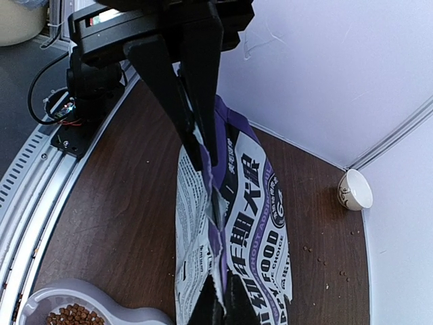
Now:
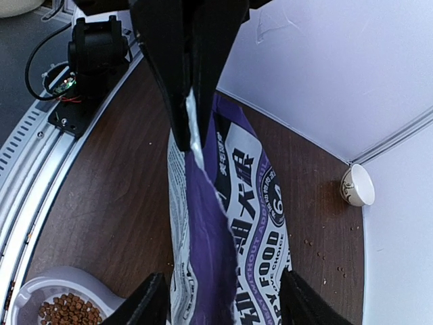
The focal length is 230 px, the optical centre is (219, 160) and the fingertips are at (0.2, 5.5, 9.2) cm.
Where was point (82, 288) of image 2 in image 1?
[87, 297]
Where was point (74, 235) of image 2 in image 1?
[79, 249]
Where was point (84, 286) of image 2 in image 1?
[89, 296]
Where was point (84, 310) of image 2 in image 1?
[89, 319]
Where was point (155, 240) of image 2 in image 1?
[156, 251]
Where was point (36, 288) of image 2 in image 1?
[43, 297]
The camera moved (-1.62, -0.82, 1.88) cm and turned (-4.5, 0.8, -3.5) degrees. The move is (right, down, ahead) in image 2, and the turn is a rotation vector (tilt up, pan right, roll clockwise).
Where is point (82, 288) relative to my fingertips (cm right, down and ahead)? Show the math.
Match in image 1: (87, 297)
Lens distortion: too large to triangulate
Estimated depth ≈ 20.1 cm
Right of the camera ≈ -15.5 cm
Down from the camera ≈ 14.4 cm
From the fingertips = (right, down, depth) - fingertips = (-15.5, 14.4, 20.1) - (0.2, 5.5, 9.2) = (-15.7, 8.9, 10.9) cm
Between the fingers? no
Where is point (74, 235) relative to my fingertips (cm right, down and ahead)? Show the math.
Match in image 1: (79, 249)
Lens distortion: too large to triangulate
Estimated depth ≈ 26.3 cm
Right of the camera ≈ -20.1 cm
Down from the camera ≈ 10.4 cm
From the fingertips = (right, down, depth) - fingertips = (-20.1, 10.4, 26.3) - (0.2, 5.5, 9.2) = (-20.3, 4.9, 17.1) cm
Between the fingers? no
